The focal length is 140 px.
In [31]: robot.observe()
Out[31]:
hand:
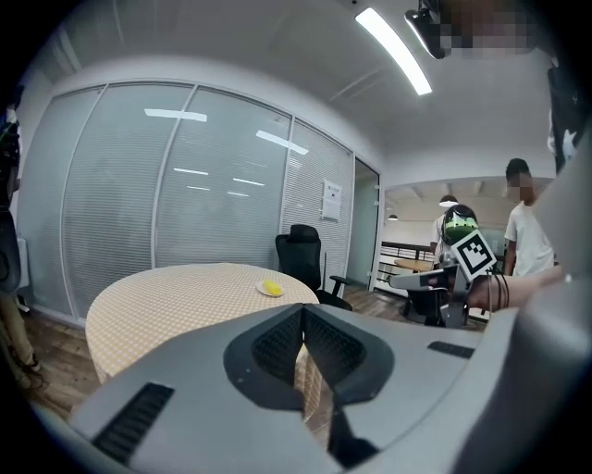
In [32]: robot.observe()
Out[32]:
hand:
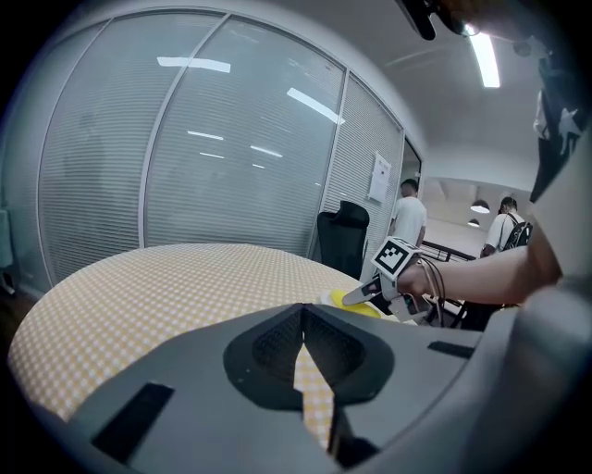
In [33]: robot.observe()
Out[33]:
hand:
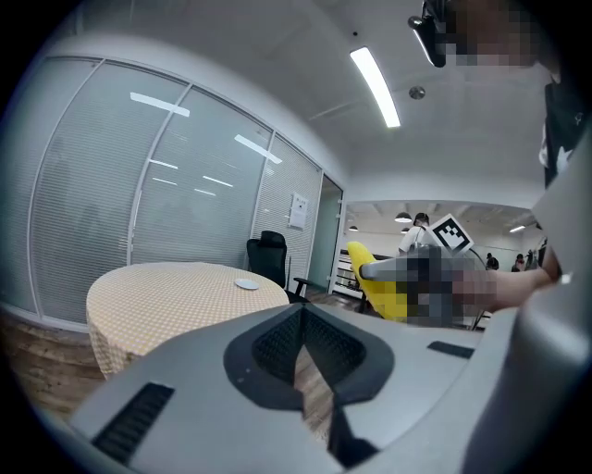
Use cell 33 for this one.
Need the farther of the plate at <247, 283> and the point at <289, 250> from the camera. the point at <289, 250>
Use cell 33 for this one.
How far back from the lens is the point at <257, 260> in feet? 4.4 ft
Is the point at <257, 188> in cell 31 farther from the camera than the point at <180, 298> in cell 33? yes
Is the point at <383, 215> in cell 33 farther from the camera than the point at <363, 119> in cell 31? yes
